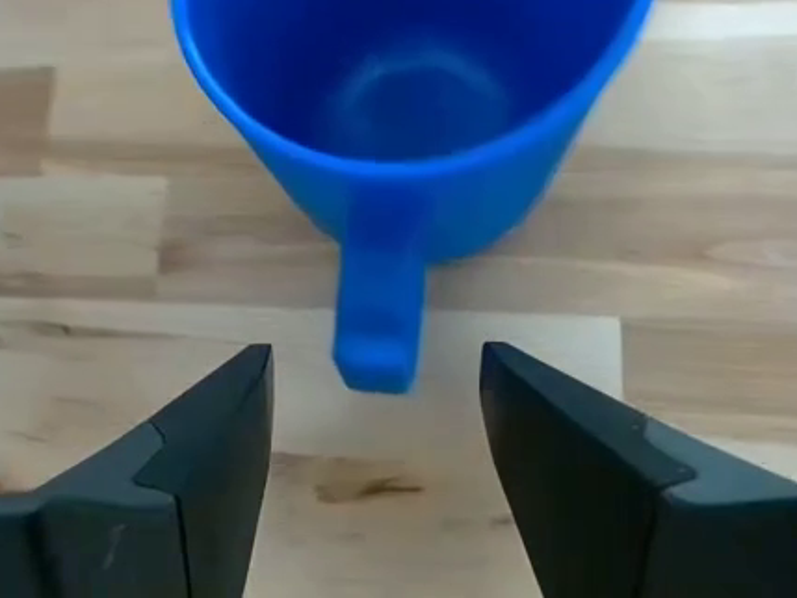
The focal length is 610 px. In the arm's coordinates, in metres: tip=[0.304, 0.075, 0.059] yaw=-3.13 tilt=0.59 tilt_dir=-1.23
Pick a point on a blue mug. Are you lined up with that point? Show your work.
Blue mug: pixel (404, 52)
Where the gripper would land: (394, 370)
Offset right in the image ≈ -0.001 m
Offset up in the image ≈ 0.102 m
Image right, in the arm's axes = (cos(yaw), sin(yaw)) = (cos(-3.13), sin(-3.13)) = (-1.000, -0.012)
Image up, in the arm's axes = (-sin(yaw), cos(yaw)) = (0.012, -1.000)
Move = offset right · image right + offset up · image up = -0.001 · (-1.000, -0.012) + 0.102 · (0.012, -1.000) = (0.002, -0.102) m
Goal = tip + move = (0.304, 0.075) + (0.002, -0.102) = (0.306, -0.027) m
Distance to move = √(0.002² + (-0.102)²) = 0.102 m
Lined up (within 0.02 m)? 0.102 ≥ 0.02, so no
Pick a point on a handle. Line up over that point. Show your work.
Handle: pixel (383, 270)
Where the gripper would land: (394, 370)
Offset right in the image ≈ -0.002 m
Offset up in the image ≈ 0.020 m
Image right, in the arm's axes = (cos(yaw), sin(yaw)) = (cos(-3.13), sin(-3.13)) = (-1.000, -0.012)
Image up, in the arm's axes = (-sin(yaw), cos(yaw)) = (0.012, -1.000)
Move = offset right · image right + offset up · image up = -0.002 · (-1.000, -0.012) + 0.020 · (0.012, -1.000) = (0.002, -0.020) m
Goal = tip + move = (0.304, 0.075) + (0.002, -0.020) = (0.306, 0.055) m
Distance to move = √(0.002² + (-0.020)²) = 0.02010 m
Lined up already (within 0.02 m)? 0.02010 ≥ 0.02, so no
